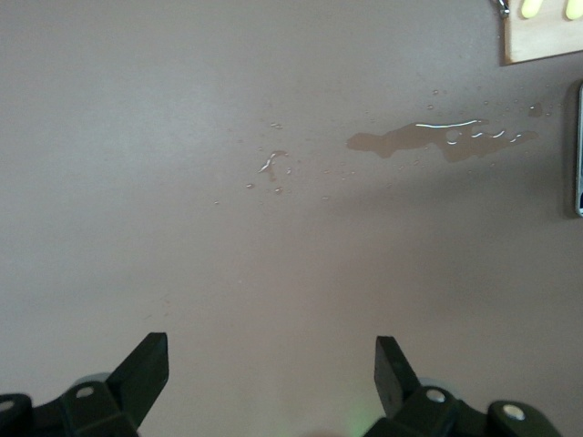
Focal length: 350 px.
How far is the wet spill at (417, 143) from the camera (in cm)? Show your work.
True size ≈ 27.2 cm
Edges: (348, 147), (534, 137)
Size in pixels = sqrt((534 - 348)^2 + (147 - 137)^2) = 186 px
Depth = focal length * true size / size in pixels = 350 * 27.2 / 186 = 51.2 cm
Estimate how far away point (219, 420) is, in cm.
65.0
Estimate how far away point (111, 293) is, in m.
0.578
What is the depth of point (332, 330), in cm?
59.8
